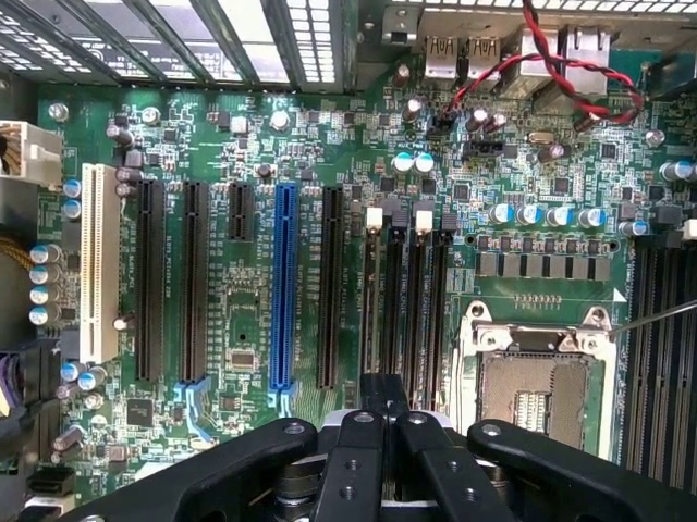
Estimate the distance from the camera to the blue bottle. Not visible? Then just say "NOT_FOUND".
NOT_FOUND

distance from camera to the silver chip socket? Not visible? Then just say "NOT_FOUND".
It's about 7.8 inches away.

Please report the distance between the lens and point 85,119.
Close to 7.6 inches.

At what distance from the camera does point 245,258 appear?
Around 7.8 inches.

